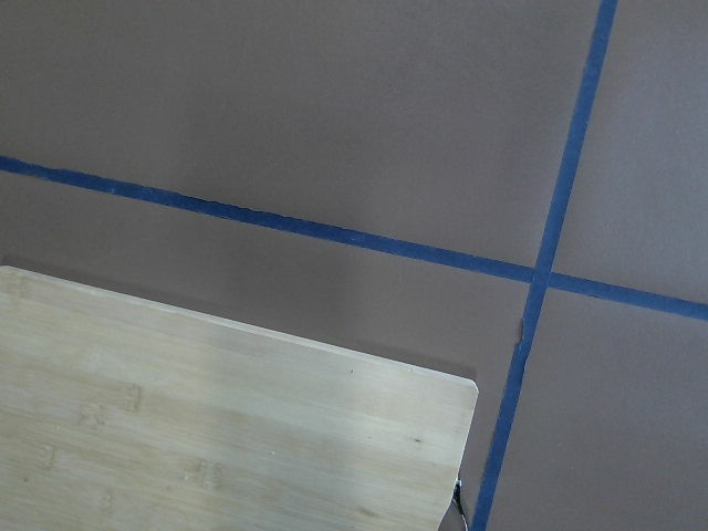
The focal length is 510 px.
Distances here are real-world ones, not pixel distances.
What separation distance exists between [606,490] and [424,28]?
0.32 metres

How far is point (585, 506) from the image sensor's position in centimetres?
33.6

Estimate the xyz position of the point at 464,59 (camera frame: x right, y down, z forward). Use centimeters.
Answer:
(6.8, -12.9, 32.1)

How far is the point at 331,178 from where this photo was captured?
13.09 inches

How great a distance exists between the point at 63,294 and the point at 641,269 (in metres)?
0.37

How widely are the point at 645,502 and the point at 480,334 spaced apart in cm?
15.5

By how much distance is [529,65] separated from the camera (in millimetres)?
319

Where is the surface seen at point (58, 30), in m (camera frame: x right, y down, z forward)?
(-0.198, -0.155, 0.339)

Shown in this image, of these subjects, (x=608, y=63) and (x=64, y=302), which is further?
(x=64, y=302)

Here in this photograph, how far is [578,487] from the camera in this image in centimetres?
33.5

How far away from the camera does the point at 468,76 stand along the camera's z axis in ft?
1.05

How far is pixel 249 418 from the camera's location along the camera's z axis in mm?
332

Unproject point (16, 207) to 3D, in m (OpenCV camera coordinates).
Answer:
(-0.232, -0.039, 0.349)

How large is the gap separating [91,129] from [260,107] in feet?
0.38

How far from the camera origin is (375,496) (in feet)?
1.08

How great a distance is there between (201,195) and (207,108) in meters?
0.06

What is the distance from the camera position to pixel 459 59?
0.32 m

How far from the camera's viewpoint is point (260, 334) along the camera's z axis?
330 millimetres

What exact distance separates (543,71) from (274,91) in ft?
0.56

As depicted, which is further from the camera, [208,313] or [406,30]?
[208,313]
